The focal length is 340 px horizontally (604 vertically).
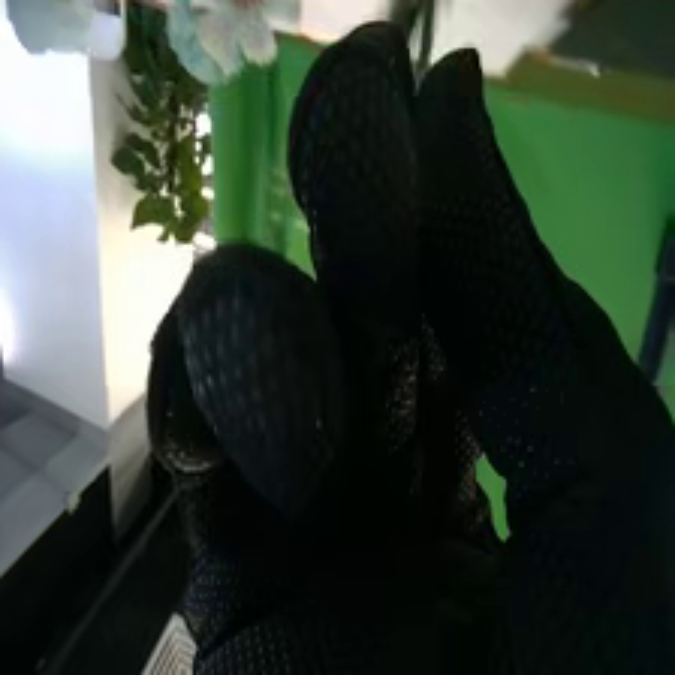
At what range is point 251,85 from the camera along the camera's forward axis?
115.8 centimetres

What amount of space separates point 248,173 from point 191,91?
1998mm

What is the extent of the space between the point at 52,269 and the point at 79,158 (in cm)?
61.7

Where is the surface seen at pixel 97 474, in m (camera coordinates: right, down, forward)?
(-2.078, 0.672, 2.888)

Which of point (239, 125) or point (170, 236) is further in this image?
point (170, 236)

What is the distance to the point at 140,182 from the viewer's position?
277.6 centimetres

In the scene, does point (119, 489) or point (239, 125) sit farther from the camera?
point (119, 489)

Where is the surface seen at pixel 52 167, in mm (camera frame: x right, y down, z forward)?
(-2173, -713, 2546)

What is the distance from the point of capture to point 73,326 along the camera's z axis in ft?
9.142

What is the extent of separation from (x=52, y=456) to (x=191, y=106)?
6.705 feet

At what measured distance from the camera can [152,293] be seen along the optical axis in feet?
10.407

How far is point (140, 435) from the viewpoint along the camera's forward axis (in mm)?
3282

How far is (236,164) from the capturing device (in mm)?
1202

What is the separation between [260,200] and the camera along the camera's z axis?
1.234 meters

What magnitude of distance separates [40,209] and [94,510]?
4.727 ft

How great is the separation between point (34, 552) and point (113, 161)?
1730mm

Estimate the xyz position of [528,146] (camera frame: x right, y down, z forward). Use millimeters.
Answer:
(543, -307, 976)

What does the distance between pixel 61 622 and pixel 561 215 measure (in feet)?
11.527

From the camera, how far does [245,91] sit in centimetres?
115.7

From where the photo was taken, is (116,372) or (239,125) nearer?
(239,125)

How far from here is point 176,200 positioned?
9.679 feet
